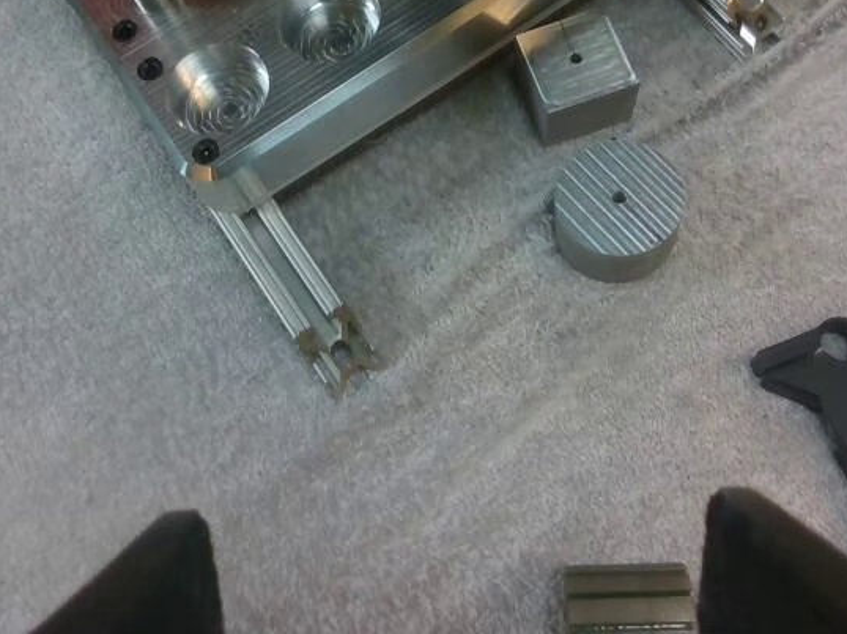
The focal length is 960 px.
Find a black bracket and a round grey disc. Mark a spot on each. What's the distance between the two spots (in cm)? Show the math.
Black bracket: pixel (832, 370), depth: about 35.4 cm
Round grey disc: pixel (617, 197), depth: about 37.0 cm
Difference in the image plane: about 9.9 cm
Depth difference = 37.0 - 35.4 = 1.6 cm
Total distance = sqrt(difference in the image plane^2 + depth difference^2) = sqrt(9.9^2 + 1.6^2) = 10.0 cm
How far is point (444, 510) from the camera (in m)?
0.36
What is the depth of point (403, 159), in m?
0.42
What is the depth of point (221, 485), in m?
0.38
